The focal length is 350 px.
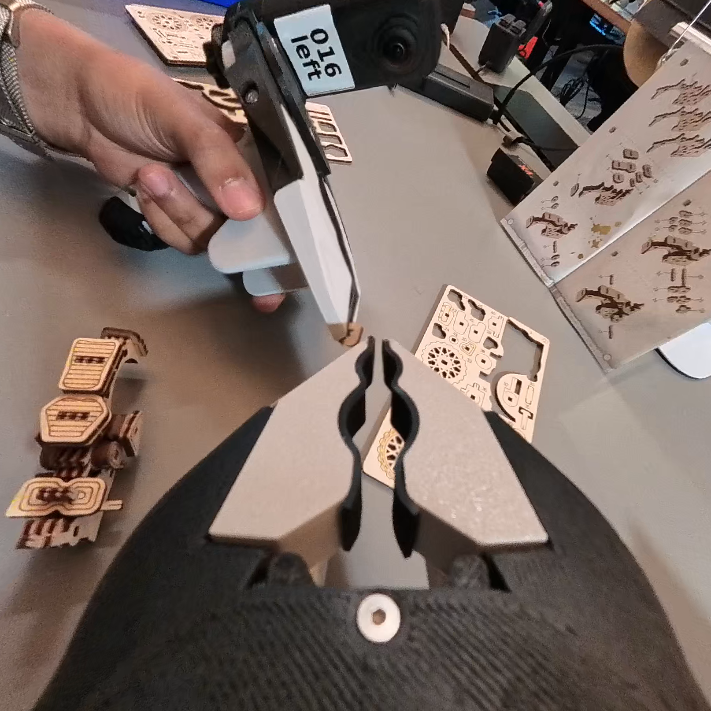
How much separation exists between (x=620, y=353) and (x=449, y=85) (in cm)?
38.7

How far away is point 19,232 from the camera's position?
0.214 m

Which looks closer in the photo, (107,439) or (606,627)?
(606,627)

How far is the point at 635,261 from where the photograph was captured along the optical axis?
260 mm

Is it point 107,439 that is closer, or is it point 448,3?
point 107,439

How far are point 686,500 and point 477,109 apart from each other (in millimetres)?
479

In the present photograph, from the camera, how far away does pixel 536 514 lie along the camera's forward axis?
0.210 ft

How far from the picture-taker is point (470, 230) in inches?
12.99

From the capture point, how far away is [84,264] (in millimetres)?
213

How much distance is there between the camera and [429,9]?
0.572 ft

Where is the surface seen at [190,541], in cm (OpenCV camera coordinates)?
(-2.9, 3.4, 6.4)

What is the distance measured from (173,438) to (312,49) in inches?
8.30

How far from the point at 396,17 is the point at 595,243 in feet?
0.718

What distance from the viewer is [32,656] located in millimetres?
124

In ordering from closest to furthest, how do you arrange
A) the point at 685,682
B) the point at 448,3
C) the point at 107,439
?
the point at 685,682, the point at 107,439, the point at 448,3

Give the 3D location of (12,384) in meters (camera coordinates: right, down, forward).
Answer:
(-0.151, 0.014, 0.170)

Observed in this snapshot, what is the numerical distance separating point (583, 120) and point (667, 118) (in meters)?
2.287

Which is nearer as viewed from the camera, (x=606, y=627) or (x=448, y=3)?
(x=606, y=627)

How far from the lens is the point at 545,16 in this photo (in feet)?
1.752

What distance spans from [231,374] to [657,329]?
11.42 inches

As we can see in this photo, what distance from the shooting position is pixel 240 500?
0.233 feet

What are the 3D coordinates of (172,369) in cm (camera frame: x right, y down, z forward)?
(-9.3, 0.9, 19.1)

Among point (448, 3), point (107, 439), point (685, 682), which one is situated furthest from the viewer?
point (448, 3)
